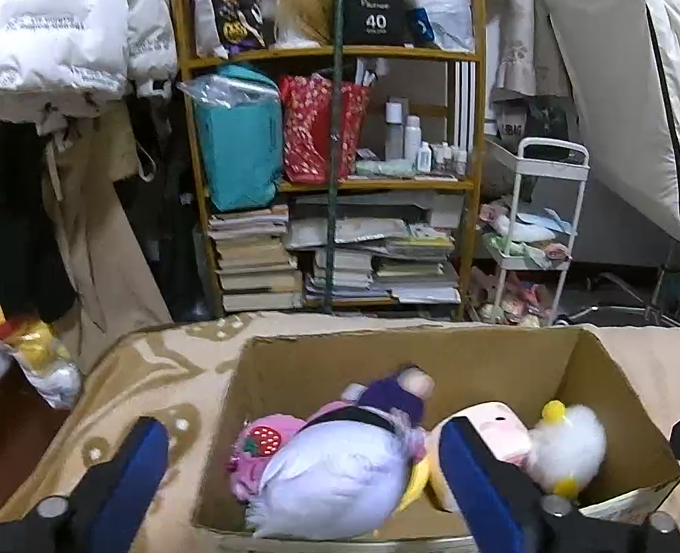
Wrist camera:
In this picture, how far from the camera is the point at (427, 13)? 80.7 cm
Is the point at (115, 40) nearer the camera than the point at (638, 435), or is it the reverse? the point at (638, 435)
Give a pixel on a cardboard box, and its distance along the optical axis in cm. (443, 359), 26.5 cm
